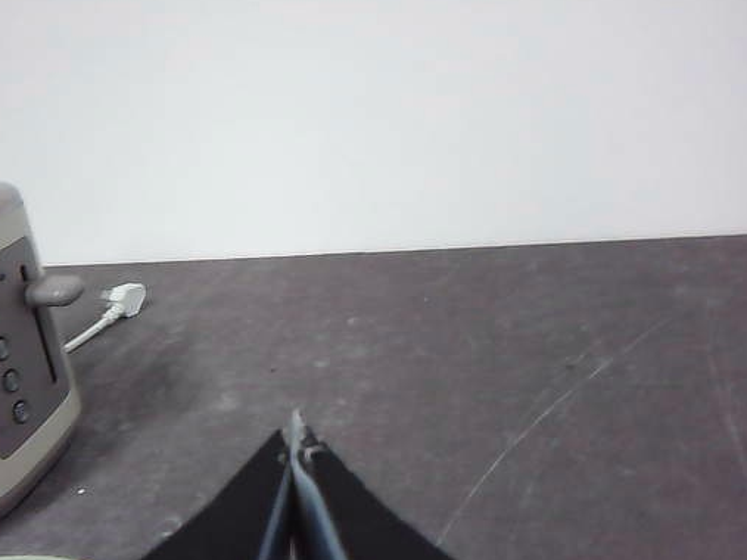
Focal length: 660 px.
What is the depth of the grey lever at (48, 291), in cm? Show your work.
True size: about 3.3 cm
Endpoints: (25, 291), (83, 291)
Apparent size = 83 - 25 = 58 px
Depth = focal length * true size / apparent size = 660 * 3.3 / 58 = 37.6 cm
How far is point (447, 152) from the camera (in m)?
0.741
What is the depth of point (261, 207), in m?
0.807
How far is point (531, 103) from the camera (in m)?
0.706
